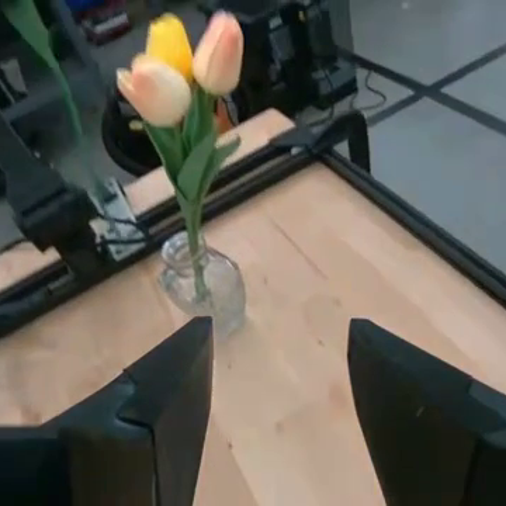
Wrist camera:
[request] Is the gripper going to be short of the yellow tulip at [169, 47] even after moving 20 inches in the direction it points? (yes/no)
[reply] No
[request] From the fingertips, how far forward (along the gripper axis) is the cream tulip at [152, 85], in inches?
[reply] ~7.7 inches
[request] Up or down, in the image from the gripper's camera, to point the fingers at the cream tulip at [152, 85]?
[reply] Up
